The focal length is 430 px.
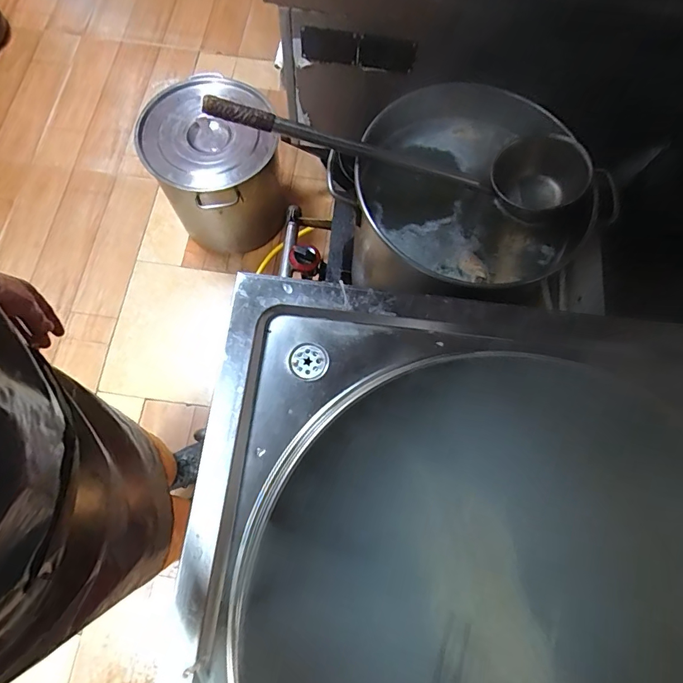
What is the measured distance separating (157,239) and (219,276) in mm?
255

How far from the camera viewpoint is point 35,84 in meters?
1.745

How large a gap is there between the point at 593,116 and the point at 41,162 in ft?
5.879

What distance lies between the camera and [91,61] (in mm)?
1757

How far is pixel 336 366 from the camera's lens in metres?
0.499

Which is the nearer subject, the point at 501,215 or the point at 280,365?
the point at 280,365

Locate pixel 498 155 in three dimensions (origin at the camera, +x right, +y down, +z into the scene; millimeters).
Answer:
(281, -332, 776)

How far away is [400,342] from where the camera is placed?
513 millimetres

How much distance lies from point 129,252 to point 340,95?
3.300ft

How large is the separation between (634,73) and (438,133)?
1.211ft

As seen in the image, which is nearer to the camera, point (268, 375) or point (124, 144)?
point (268, 375)

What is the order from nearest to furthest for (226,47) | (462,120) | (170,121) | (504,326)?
(504,326) → (462,120) → (170,121) → (226,47)

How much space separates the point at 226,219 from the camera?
4.265 ft

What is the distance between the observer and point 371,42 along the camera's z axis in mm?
801

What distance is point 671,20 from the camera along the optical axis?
27.64 inches

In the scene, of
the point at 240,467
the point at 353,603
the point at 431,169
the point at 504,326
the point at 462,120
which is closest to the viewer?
the point at 240,467

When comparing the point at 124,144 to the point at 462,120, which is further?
the point at 124,144

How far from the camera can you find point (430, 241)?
704 millimetres

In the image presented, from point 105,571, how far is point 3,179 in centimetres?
160.0

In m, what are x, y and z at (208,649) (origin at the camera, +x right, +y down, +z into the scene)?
(-0.123, 0.286, 0.401)

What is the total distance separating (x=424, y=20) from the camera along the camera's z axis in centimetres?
79.3

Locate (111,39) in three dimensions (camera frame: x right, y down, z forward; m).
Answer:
(-0.947, -1.247, 1.808)

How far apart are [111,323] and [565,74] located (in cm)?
135.7
